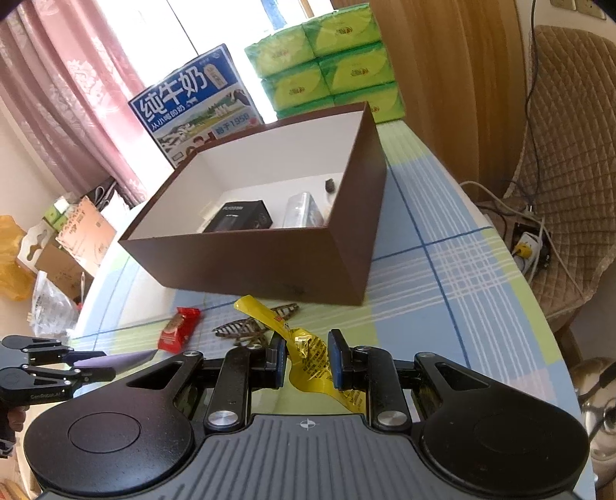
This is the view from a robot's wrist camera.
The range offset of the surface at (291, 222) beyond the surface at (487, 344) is twelve centimetres.
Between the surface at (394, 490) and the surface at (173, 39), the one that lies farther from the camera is the surface at (173, 39).
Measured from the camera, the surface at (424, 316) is twenty-six centimetres away.
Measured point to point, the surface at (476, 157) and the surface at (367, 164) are sixty-three centimetres apart.
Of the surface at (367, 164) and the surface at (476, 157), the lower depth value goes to the surface at (367, 164).
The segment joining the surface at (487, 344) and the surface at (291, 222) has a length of twenty-five centimetres.
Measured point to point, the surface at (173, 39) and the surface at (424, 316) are one hundred seventy-seven centimetres apart.
